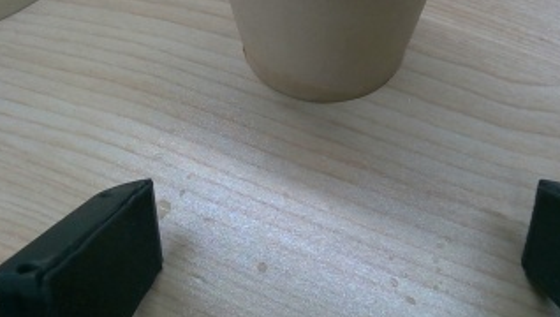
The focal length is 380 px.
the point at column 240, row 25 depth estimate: 111 mm.
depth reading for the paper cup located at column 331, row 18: 89 mm.
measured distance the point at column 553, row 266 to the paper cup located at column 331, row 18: 71 mm.
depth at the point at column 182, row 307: 95 mm.
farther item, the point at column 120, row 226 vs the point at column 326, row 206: The point at column 326, row 206.
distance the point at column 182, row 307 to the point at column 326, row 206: 44 mm.
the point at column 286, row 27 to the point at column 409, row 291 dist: 72 mm.
